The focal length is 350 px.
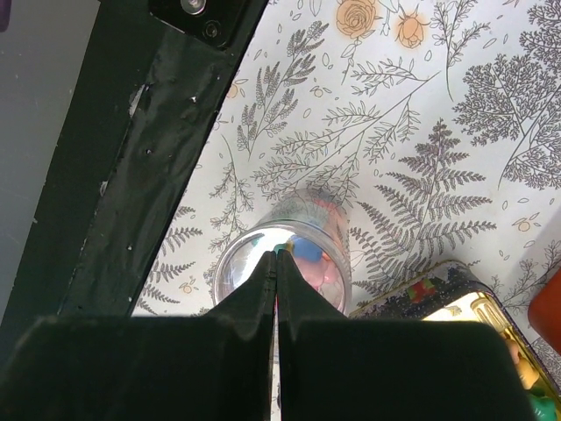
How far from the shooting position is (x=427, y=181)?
255 millimetres

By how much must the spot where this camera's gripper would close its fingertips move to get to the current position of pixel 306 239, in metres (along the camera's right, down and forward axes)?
(0.013, -0.008, 0.010)

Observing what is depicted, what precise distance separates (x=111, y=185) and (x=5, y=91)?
0.125 m

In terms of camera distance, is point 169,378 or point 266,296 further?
point 266,296

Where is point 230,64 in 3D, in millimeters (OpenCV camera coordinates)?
(-39, -115, 264)

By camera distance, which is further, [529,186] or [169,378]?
[529,186]

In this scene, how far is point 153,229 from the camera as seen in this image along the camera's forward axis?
305mm

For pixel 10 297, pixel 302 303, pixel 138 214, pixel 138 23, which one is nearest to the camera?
pixel 302 303

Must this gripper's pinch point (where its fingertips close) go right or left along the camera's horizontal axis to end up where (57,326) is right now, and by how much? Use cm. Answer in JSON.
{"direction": "left", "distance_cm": 2.1}

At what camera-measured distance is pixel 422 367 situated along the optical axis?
0.031 meters

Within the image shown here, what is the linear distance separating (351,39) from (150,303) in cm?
28.0

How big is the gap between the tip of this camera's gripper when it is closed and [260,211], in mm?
135

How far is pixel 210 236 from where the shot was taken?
295mm

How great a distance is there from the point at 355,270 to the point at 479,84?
0.529 feet

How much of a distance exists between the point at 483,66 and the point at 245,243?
20.4 centimetres

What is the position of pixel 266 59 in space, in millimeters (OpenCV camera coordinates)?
(-11, -116, 256)

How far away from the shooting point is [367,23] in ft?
0.784

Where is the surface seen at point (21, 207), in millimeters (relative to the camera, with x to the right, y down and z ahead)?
(-246, -7, 323)

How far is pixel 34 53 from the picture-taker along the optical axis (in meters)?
0.288

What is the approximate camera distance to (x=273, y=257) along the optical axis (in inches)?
5.34

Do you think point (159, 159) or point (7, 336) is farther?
point (7, 336)

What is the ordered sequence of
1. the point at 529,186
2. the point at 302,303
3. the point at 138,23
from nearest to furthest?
the point at 302,303 → the point at 529,186 → the point at 138,23

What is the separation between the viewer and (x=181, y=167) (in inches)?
11.36

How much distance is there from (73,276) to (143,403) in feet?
1.173

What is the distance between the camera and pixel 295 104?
0.259 metres

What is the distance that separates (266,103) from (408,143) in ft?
0.363

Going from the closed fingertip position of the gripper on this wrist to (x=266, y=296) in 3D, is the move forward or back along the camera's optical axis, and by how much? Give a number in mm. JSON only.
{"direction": "back", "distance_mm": 55}
